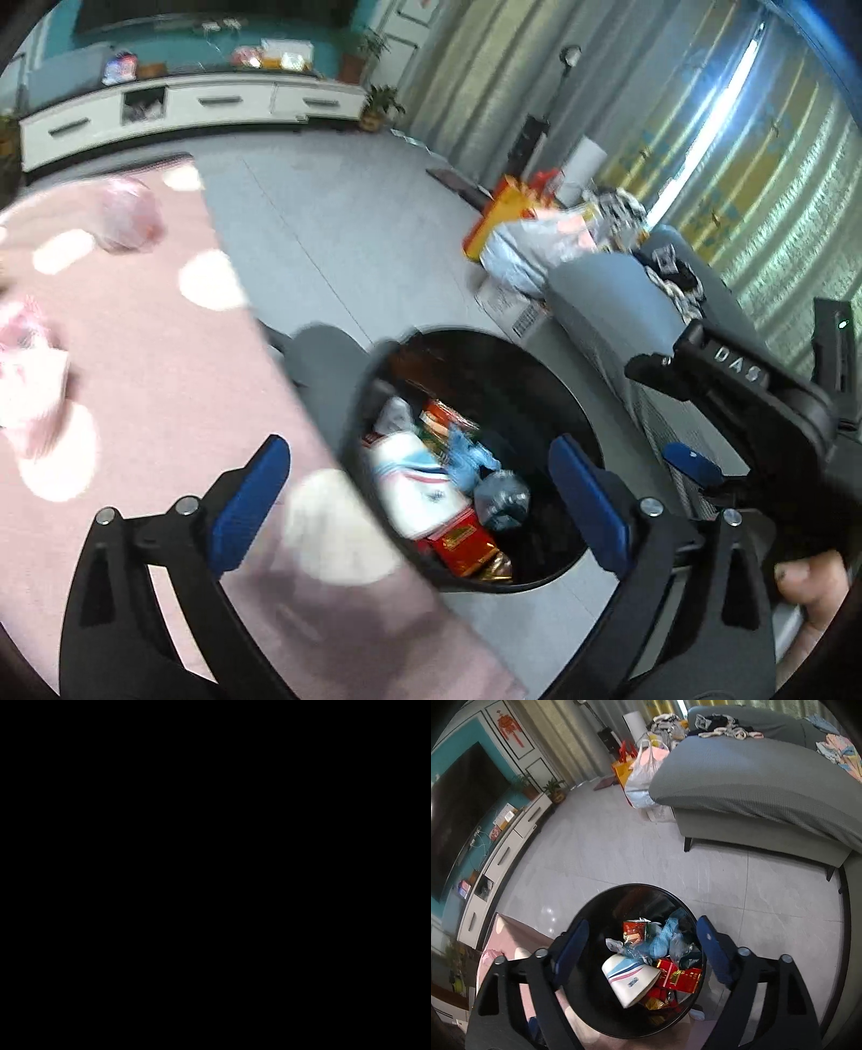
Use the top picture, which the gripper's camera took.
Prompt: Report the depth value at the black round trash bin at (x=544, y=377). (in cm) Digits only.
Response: 30.9

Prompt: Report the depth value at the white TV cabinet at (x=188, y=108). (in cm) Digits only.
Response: 99.7

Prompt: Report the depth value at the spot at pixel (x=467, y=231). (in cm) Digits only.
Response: 145.3

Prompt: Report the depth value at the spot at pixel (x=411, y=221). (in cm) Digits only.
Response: 130.1

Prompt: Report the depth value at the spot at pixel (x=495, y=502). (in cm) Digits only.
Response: 30.1

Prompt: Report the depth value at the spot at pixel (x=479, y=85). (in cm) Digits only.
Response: 171.4

